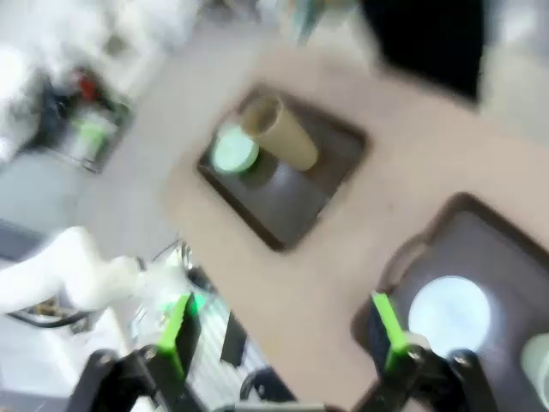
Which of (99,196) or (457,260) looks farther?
(99,196)

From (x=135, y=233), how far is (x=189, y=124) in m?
1.065

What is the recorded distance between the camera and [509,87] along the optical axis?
113.7 cm

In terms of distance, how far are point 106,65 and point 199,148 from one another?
11.050ft

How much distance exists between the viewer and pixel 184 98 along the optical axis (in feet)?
9.073

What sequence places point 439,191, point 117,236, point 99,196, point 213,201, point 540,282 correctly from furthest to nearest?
point 99,196
point 117,236
point 213,201
point 439,191
point 540,282

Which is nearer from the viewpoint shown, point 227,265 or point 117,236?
point 227,265

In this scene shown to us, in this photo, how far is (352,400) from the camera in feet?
1.418

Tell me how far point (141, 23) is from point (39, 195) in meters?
2.517

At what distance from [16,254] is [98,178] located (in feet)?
6.303

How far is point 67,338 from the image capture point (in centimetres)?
88.1

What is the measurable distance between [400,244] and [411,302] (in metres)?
0.096

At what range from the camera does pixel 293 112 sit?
688mm

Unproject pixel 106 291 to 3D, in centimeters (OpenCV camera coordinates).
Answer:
(-40.0, 18.0, 63.4)

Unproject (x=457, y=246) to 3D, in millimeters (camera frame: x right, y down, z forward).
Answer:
(270, 50, 416)

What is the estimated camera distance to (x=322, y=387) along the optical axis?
0.468 meters

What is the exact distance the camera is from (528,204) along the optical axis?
36.7cm

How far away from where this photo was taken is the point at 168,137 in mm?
2694

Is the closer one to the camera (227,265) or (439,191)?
(439,191)

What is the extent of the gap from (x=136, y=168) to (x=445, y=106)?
9.698ft

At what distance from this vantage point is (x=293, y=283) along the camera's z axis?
1.840ft

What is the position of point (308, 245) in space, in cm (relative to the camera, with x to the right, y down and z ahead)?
(5.5, 5.7, 56.9)

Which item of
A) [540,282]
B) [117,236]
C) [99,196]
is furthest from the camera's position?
[99,196]
